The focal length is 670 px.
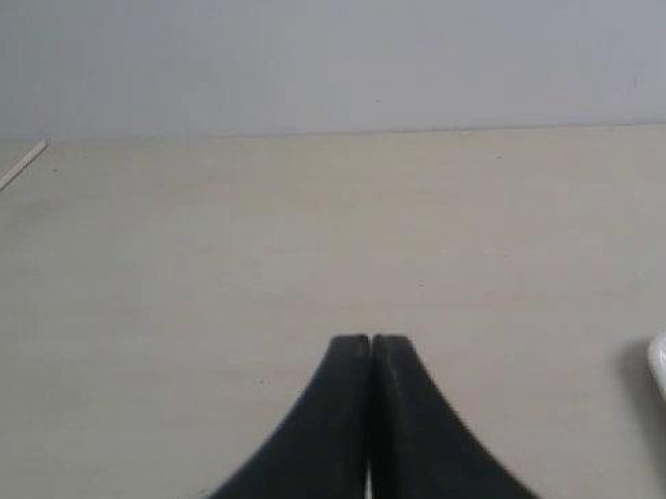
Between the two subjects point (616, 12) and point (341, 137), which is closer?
point (616, 12)

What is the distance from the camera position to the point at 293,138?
2.222 feet

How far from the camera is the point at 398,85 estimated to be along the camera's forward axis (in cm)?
63.8

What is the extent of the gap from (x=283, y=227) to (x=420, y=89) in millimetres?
212

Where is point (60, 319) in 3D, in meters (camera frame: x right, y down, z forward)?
(-0.178, 0.045, 0.460)

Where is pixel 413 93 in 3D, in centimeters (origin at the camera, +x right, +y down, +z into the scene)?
(7.8, -15.2, 64.3)

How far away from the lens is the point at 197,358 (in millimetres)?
417

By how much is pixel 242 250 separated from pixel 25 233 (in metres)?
0.186

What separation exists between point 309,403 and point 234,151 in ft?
1.935

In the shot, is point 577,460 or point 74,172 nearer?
point 577,460

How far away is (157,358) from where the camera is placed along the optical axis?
0.420m

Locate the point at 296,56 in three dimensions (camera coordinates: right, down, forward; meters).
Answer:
(-0.035, -0.183, 0.630)

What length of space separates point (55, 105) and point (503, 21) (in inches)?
17.50

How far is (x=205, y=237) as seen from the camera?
1.748ft

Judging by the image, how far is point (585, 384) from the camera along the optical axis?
0.370 m

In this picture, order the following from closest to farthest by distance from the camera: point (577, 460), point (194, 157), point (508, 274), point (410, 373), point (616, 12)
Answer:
point (410, 373), point (577, 460), point (508, 274), point (616, 12), point (194, 157)

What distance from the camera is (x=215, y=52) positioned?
0.635 meters

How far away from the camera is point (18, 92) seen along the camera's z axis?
2.225 ft

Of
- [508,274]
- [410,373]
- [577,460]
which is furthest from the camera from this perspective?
[508,274]

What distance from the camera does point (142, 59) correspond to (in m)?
0.645

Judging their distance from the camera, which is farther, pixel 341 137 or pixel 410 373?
pixel 341 137

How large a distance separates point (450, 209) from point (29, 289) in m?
0.316

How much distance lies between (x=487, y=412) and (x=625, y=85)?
0.405 m
